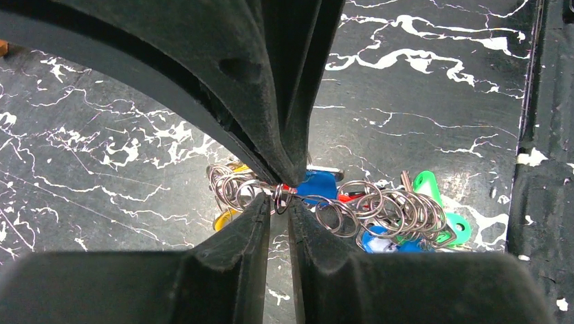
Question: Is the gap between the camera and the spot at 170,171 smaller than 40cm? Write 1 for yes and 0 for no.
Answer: 1

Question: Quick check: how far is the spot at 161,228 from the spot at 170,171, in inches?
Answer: My estimate is 2.0in.

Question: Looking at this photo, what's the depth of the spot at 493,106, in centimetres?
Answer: Looks like 22.9cm.

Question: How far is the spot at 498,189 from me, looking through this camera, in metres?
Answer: I'd say 0.206m.

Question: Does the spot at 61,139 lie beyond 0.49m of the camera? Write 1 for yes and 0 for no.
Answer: 0

